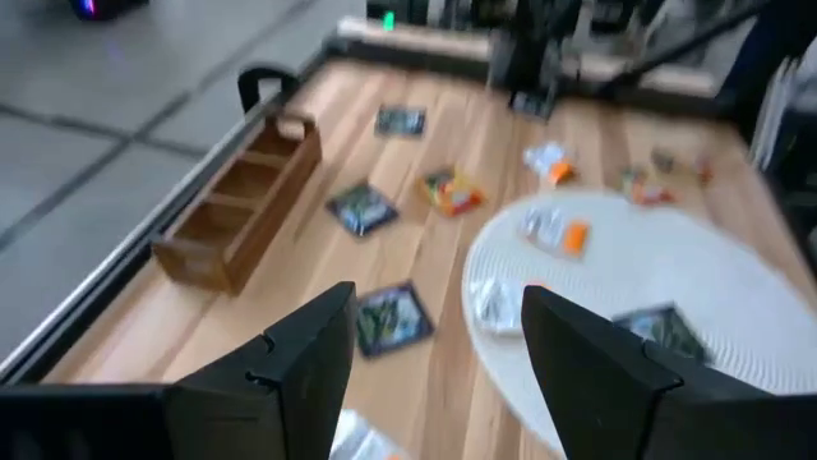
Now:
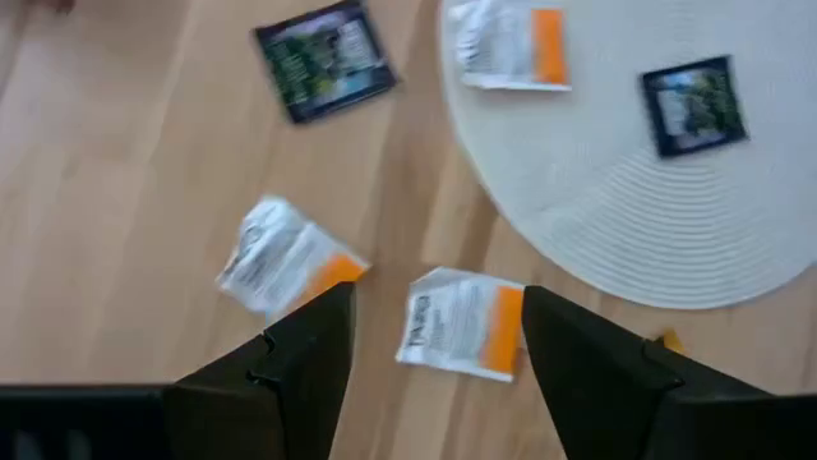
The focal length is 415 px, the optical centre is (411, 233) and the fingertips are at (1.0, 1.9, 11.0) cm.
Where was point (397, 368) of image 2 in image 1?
out of view
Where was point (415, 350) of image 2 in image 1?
out of view
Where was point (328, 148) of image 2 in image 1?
[388, 374]
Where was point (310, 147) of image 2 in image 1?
[376, 376]
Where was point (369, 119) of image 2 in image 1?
[416, 354]
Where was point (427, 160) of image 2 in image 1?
[459, 381]
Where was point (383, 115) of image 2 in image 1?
[426, 351]
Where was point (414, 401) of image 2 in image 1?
out of view
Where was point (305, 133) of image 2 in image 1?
[373, 365]
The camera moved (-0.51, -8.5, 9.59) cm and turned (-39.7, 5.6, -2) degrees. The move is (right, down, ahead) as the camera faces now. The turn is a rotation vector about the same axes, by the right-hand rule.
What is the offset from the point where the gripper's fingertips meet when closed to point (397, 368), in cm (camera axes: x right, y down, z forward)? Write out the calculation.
Match in image 1: out of view, so can't triangulate
Estimated depth ≈ 26.3 cm
Right of the camera = (x − centre x) × depth ÷ focal length = (397 − 411) × 26.3 ÷ 415 = -0.9 cm
Down from the camera = (y − centre y) × depth ÷ focal length = (368 − 233) × 26.3 ÷ 415 = 8.6 cm
Offset = (right, down, depth) − fingertips = (-0.9, 8.6, 26.3) − (1.0, 1.9, 11.0) = (-1.9, 6.7, 15.3) cm
Between the fingers? no
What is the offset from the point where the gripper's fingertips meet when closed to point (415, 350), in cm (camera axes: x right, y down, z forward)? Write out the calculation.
Match in image 1: out of view, so can't triangulate
Estimated depth ≈ 26.2 cm
Right of the camera = (x − centre x) × depth ÷ focal length = (415 − 411) × 26.2 ÷ 415 = 0.3 cm
Down from the camera = (y − centre y) × depth ÷ focal length = (350 − 233) × 26.2 ÷ 415 = 7.4 cm
Offset = (right, down, depth) − fingertips = (0.3, 7.4, 26.2) − (1.0, 1.9, 11.0) = (-0.7, 5.5, 15.2) cm
Between the fingers? no
